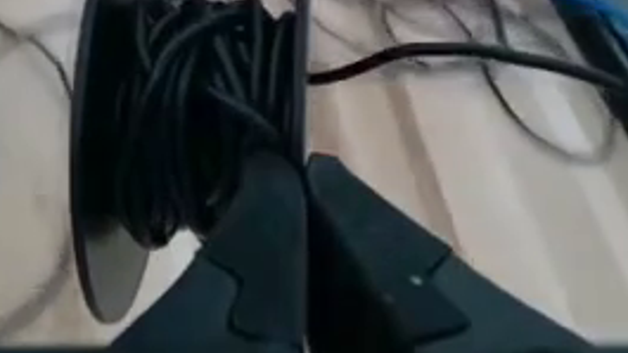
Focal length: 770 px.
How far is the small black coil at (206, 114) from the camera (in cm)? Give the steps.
Actual size ≈ 3.1 cm
Edges: (114, 111), (292, 117)
Size in pixels = √((292 - 114)² + (117 - 111)²) = 178 px
Depth = focal length · actual size / size in pixels = 770 · 3.1 / 178 = 13.4 cm
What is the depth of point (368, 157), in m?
0.361
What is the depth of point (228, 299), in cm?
6.5
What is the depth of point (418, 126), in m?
0.386
